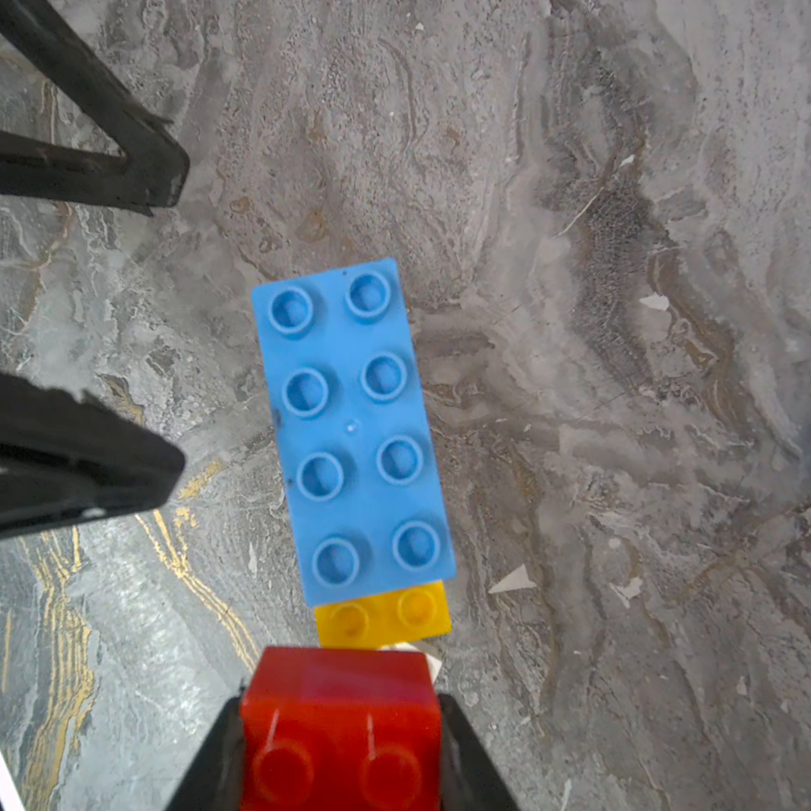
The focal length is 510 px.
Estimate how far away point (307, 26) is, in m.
0.236
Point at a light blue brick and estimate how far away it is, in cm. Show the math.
Pixel: (350, 419)
Edge pixels: (278, 446), (426, 418)
Span in the image = sqrt((426 - 278)^2 + (446 - 418)^2) = 151 px
True span: about 3.2 cm
Depth = focal length * true span / span in the image = 510 * 3.2 / 151 = 10.8 cm
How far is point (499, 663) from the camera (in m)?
0.218
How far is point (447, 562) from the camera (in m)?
0.106
